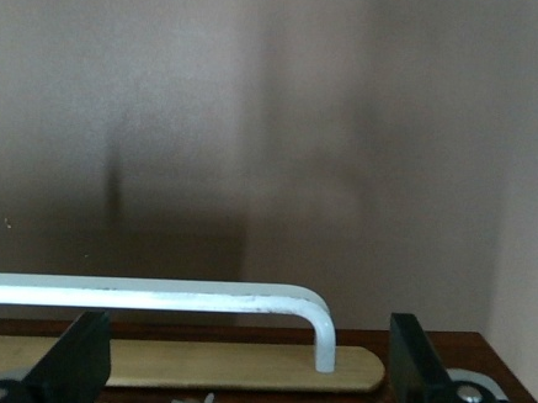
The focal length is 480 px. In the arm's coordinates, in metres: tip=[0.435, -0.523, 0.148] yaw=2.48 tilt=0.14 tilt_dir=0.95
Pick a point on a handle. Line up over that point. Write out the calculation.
Handle: at (117, 297)
Where the gripper would land: (253, 296)
Gap right in the picture ~ -0.053 m
Gap up in the picture ~ 0.001 m
Picture right, in the arm's axes = (cos(yaw), sin(yaw)) = (cos(2.48), sin(2.48)) = (-0.789, 0.614)
Picture up, in the arm's axes = (-sin(yaw), cos(yaw)) = (-0.614, -0.789)
Move = gap right * picture right + gap up * picture up = -0.053 * (-0.789, 0.614) + 0.001 * (-0.614, -0.789) = (0.041, -0.033) m
New position = tip + move = (0.435, -0.523) + (0.041, -0.033) = (0.476, -0.556) m
Length of the move = sqrt(0.041**2 + (-0.033)**2) = 0.053 m
Lined up to begin with (within 0.02 m)? 0.053 >= 0.02, so no
